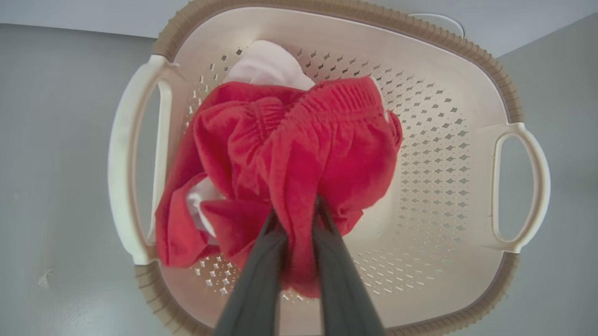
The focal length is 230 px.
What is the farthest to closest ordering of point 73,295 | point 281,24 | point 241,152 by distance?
point 73,295 > point 281,24 > point 241,152

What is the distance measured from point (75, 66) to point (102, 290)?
24.3cm

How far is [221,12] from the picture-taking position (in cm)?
14.6

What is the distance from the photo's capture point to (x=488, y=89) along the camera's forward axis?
0.590ft

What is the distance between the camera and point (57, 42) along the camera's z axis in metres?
0.228

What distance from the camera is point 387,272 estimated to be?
0.759 feet

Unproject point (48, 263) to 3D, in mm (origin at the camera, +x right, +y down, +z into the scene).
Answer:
(-261, 105, 222)

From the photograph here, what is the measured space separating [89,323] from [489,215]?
409 millimetres

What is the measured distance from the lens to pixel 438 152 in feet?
0.759

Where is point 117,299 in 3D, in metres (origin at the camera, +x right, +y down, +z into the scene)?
(-0.196, 0.148, 0.238)

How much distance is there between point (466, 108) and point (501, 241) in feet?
0.382

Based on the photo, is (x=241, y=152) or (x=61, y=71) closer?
(x=241, y=152)

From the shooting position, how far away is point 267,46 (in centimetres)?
15.9

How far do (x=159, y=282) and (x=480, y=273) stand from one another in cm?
24.6

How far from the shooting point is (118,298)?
0.238 meters

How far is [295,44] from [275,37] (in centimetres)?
1.7

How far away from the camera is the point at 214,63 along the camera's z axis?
0.167m

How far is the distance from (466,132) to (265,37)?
0.642 ft

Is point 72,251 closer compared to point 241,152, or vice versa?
point 241,152

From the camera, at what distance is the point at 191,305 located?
0.500ft

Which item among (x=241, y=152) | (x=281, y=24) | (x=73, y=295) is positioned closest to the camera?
(x=241, y=152)

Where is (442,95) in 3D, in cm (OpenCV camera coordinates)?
(13.3, -6.2, 20.8)

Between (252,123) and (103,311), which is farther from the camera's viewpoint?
(103,311)
